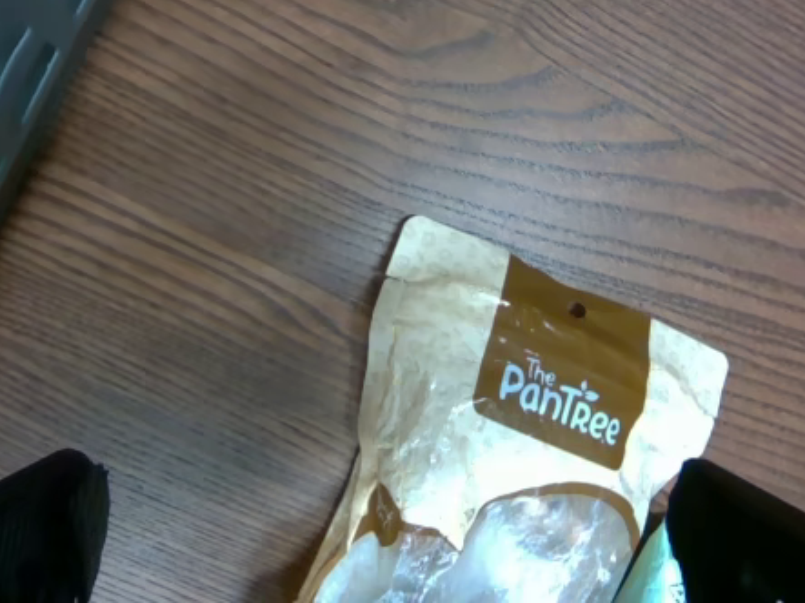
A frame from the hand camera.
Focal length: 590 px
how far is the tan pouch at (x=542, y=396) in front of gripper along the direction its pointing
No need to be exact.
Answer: About 4in, forward only.
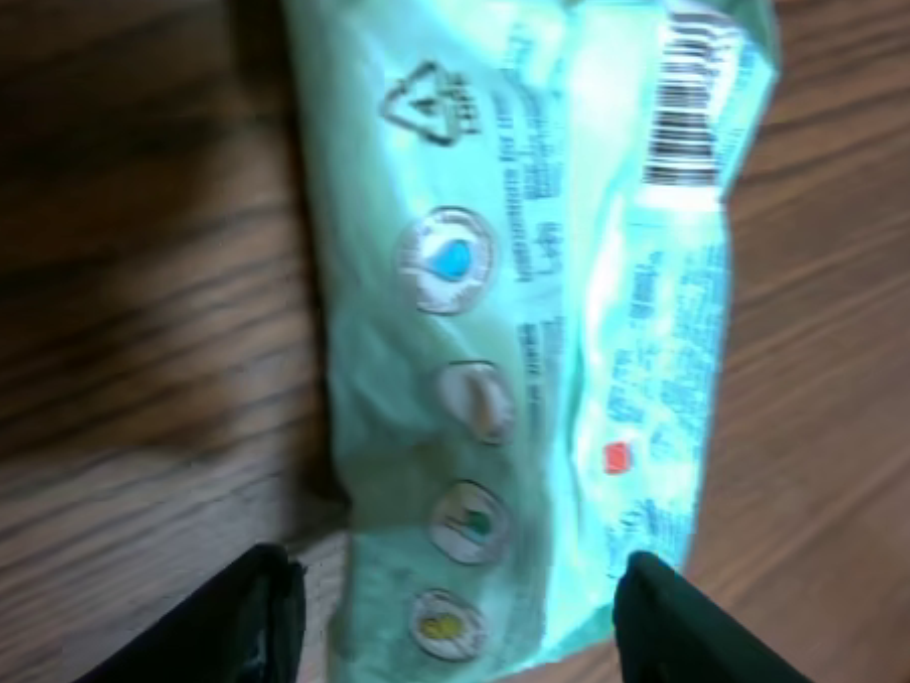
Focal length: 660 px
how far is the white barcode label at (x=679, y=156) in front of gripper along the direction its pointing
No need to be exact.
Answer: About 1in, forward only.
